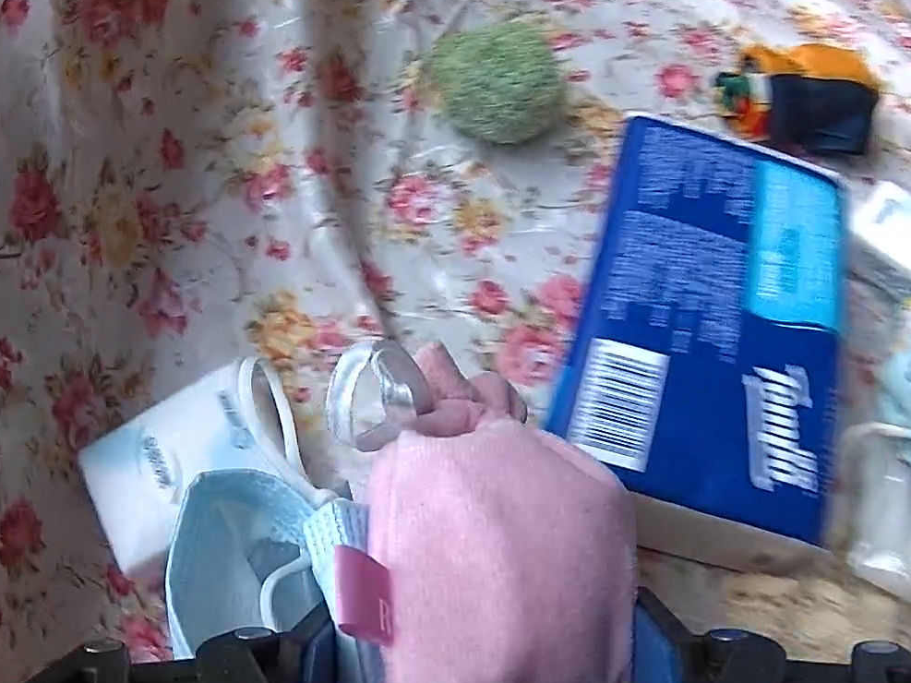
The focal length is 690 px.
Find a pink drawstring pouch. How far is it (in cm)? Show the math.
Pixel: (502, 537)
Edges: (384, 568), (634, 556)
Apparent size = √((634 - 384)² + (568 - 556)²) = 250 px
Actual size ≈ 4.6 cm
Distance from the camera = focal length · actual size / apparent size = 690 · 4.6 / 250 = 12.7 cm
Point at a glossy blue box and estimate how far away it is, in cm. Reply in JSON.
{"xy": [698, 383], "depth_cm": 19.5}
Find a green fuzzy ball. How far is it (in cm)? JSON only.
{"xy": [497, 78], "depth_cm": 25.9}
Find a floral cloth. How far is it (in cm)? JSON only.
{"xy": [108, 125], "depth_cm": 20.0}
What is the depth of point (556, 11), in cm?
33.1
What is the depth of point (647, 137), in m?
0.231
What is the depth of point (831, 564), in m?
0.210
